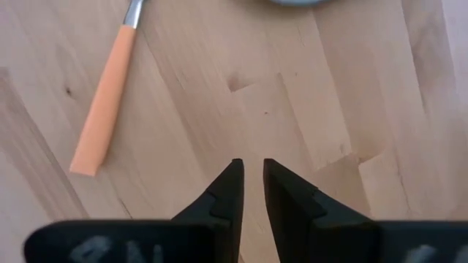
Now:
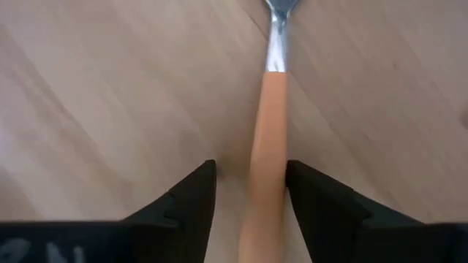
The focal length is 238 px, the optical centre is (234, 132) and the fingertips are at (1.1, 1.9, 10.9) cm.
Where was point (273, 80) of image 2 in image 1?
[124, 31]
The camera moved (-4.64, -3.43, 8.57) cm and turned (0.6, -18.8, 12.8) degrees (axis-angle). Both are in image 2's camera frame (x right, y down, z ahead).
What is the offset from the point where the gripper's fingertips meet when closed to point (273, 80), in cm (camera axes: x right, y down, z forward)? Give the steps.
Same point in image 1: (124, 31)
Lens distortion: small
Without the rotation = (124, 31) rotated by (-0.6, 18.8, -12.8) degrees = (192, 60)
Disparity in x = 192 - 273 = -81 px
Pixels from centre = 192 - 234 = -42 px
Depth = (focal length * move right - pixels from centre * move ahead) / disparity = (238 * (-4.64) - (-42) * 8.57) / (-81) = (-1104.32 - (-359.94)) / (-81) = -744.38 / (-81) = 9.2 cm
Right of the camera = (x - centre x) * depth / focal length = (273 - 234) * 9.2 / 238 = 1.5 cm
Down from the camera = (y - centre y) * depth / focal length = (80 - 132) * 9.2 / 238 = -2.0 cm
From the fingertips = (right, down, depth) - fingertips = (1.5, -2.0, 9.2) - (1.1, 1.9, 10.9) = (0.4, -3.9, -1.7) cm
Between the fingers? no
